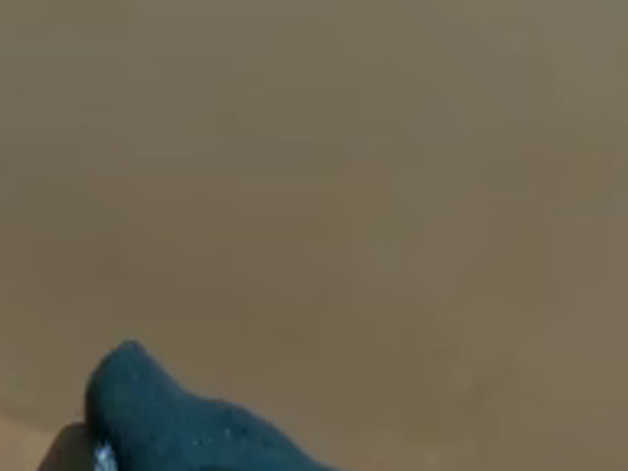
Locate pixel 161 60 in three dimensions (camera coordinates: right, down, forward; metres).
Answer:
(-0.104, -0.120, 0.717)

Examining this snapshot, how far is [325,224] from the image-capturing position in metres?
0.799

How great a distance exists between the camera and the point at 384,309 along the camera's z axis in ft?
2.781

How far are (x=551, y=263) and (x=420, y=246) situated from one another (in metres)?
0.096

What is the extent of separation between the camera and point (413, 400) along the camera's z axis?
908 millimetres

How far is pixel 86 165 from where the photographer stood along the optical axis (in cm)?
76.4

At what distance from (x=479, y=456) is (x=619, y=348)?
0.155 meters

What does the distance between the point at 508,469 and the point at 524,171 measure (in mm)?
298

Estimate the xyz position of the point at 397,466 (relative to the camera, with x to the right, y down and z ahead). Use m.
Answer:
(0.065, 0.192, 0.954)

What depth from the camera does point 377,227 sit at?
80.2 cm

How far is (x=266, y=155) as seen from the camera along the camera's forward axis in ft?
2.505

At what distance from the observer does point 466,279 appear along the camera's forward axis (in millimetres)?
832

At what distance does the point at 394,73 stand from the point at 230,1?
12.1cm

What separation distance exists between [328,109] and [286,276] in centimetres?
14.9

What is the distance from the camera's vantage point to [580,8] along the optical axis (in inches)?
27.72

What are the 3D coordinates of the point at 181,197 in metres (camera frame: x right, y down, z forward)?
(-0.099, -0.028, 0.783)

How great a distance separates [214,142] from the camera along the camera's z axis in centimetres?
75.5
